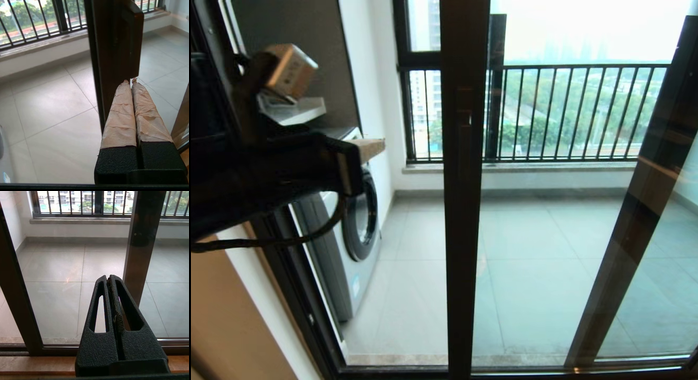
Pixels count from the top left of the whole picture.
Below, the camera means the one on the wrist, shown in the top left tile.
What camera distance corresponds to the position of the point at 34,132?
1580 mm

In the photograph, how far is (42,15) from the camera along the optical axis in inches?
83.94

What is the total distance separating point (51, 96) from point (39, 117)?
29.2cm

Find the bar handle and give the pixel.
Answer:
(131,39)

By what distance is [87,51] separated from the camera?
2.349m

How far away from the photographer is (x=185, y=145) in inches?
42.80

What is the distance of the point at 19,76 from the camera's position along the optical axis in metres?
2.213

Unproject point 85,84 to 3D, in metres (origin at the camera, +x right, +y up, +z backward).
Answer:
(-0.095, 0.120, -2.030)

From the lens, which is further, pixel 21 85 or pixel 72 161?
pixel 21 85

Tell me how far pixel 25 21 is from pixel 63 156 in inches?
63.56

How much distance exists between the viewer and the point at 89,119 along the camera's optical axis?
1.643m

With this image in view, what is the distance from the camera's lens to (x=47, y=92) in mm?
1982

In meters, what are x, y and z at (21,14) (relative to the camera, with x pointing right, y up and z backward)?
(-0.815, 0.896, -2.056)

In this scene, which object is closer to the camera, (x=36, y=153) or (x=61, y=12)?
(x=36, y=153)

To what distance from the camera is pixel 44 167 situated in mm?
1329

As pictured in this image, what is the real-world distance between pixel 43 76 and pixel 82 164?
1.269m

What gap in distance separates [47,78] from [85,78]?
0.462m

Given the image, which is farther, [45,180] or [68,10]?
[68,10]
